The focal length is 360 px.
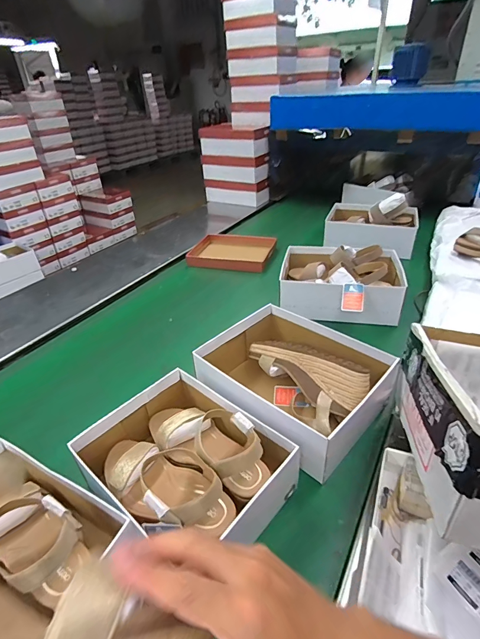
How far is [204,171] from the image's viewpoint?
1.85 metres

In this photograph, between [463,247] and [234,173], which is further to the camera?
[234,173]

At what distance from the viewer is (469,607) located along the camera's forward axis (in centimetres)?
39.5

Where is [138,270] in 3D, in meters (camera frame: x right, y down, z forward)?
(-0.346, -0.169, 1.223)

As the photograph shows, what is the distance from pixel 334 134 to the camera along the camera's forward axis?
155.9 centimetres

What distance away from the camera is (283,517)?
52.6 centimetres

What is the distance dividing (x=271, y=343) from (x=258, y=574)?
1.775ft

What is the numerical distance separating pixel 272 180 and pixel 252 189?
132mm

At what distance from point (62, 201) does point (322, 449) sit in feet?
8.03

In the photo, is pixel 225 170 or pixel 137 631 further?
pixel 225 170

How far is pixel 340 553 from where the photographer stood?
19.10 inches

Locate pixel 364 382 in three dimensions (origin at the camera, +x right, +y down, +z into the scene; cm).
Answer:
(21.5, 11.0, 61.9)

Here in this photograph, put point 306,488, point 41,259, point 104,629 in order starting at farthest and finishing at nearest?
1. point 41,259
2. point 306,488
3. point 104,629

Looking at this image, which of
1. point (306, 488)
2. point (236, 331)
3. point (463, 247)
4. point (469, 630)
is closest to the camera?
point (469, 630)

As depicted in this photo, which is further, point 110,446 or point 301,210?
point 301,210

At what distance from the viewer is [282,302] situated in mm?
913

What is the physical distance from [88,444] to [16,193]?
2134 millimetres

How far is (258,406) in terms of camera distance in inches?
22.75

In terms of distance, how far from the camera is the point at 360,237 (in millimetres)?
1243

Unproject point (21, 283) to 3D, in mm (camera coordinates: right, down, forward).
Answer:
(-1143, -190, 1875)

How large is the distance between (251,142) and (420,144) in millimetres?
695

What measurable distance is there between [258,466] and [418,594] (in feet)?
0.75

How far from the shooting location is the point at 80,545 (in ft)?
1.42
